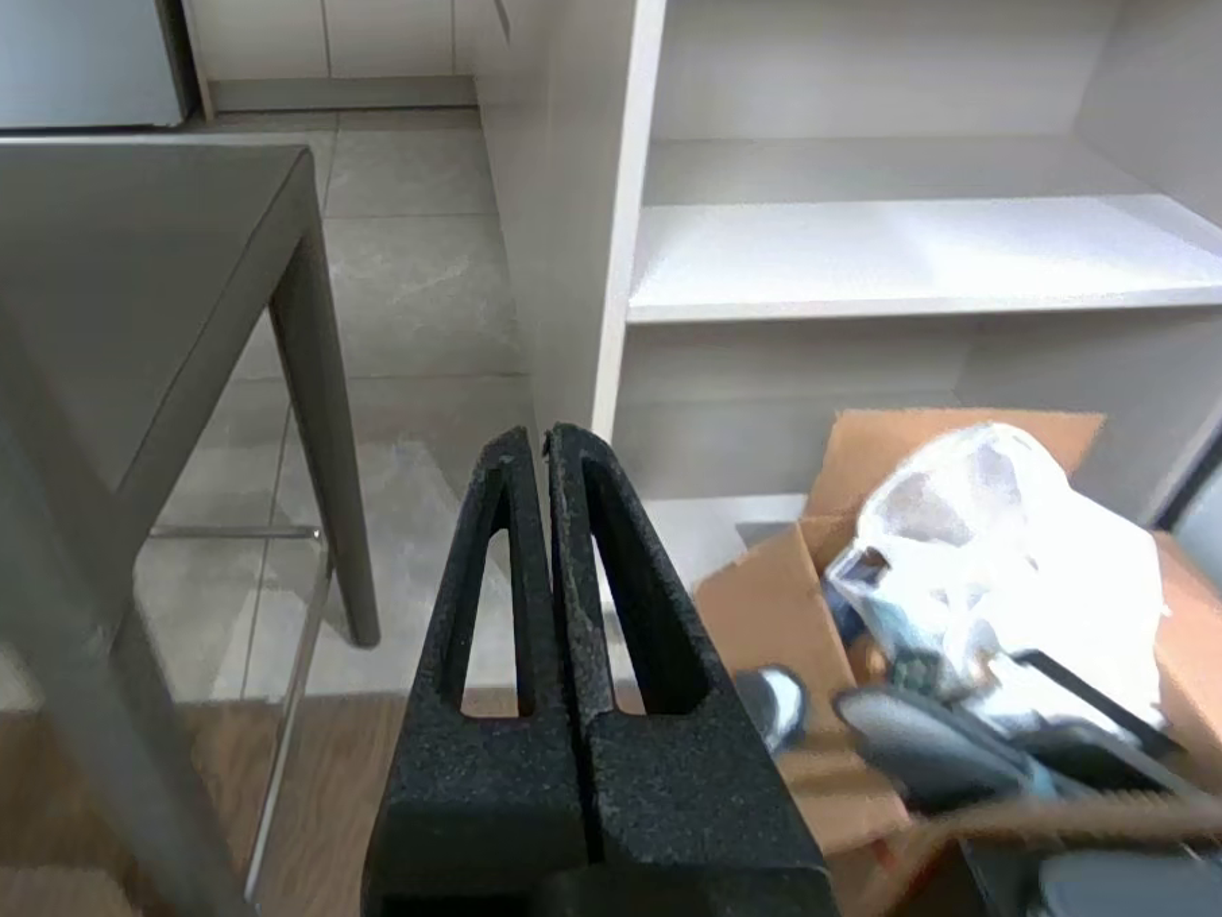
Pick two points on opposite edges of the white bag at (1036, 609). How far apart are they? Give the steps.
Physical size ≈ 26.8 cm
Endpoints: (883, 482), (1159, 712)
Apparent size = sqrt((1159 - 883)^2 + (712 - 482)^2) = 359 px
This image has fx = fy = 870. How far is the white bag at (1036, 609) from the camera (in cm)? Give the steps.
Distance from the camera = focal length * physical size / apparent size = 870 * 26.8 / 359 = 64.9 cm
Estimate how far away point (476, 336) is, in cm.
140.9
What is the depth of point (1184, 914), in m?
0.482
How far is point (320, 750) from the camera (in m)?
0.853
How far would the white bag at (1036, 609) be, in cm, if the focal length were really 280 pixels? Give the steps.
Distance from the camera = focal length * physical size / apparent size = 280 * 26.8 / 359 = 20.9 cm
